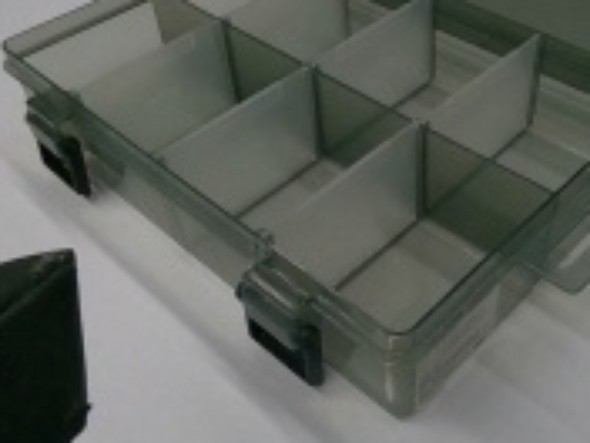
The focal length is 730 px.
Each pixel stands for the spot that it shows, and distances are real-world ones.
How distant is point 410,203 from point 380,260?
2.1cm

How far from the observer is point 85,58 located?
29.6 cm

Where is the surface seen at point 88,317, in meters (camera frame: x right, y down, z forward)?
(-0.063, 0.029, 0.232)

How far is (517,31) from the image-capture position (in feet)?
0.813

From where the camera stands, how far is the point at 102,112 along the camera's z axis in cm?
25.6

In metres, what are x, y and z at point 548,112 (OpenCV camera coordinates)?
(0.094, -0.041, 0.264)

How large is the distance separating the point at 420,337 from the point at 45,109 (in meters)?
0.157

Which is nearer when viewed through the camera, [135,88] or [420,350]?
[420,350]

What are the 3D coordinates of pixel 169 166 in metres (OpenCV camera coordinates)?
(-0.037, -0.016, 0.220)

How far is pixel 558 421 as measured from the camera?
7.32 inches

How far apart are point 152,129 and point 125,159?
0.145 feet

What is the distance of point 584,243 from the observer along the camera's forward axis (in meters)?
0.186

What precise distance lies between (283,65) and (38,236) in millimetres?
103

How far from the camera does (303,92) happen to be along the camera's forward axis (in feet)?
0.811

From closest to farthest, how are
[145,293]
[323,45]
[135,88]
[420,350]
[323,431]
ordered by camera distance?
[420,350] < [323,431] < [145,293] < [135,88] < [323,45]

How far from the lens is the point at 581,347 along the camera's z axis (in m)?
0.201

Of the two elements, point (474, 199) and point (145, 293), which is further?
point (145, 293)

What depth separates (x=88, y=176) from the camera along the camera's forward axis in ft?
0.869

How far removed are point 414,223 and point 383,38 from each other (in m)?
0.071

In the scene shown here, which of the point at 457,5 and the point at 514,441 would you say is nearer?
the point at 514,441

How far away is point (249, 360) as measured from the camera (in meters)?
0.212

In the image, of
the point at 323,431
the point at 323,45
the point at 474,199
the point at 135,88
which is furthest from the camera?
the point at 323,45

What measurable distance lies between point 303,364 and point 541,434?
6.4 cm
